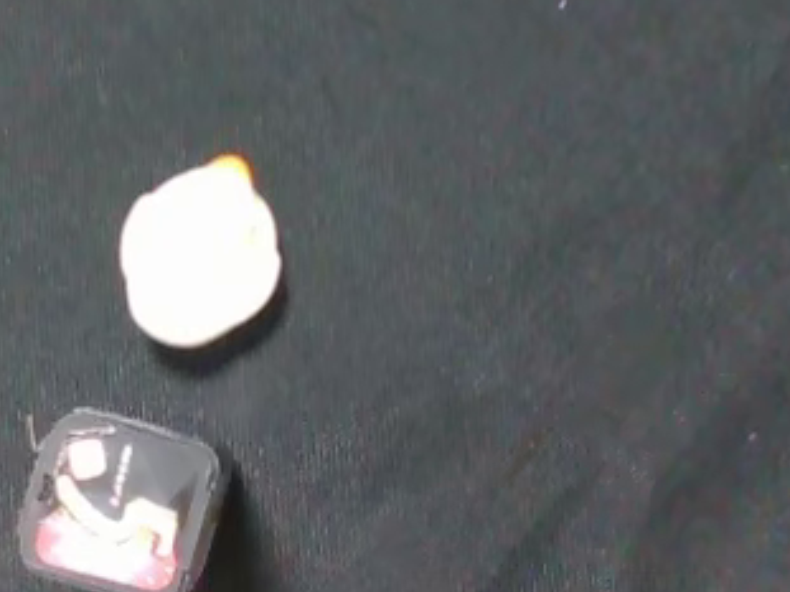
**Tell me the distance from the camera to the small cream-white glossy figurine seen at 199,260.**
17.3in

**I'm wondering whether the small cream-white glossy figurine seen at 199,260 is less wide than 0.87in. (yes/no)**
No

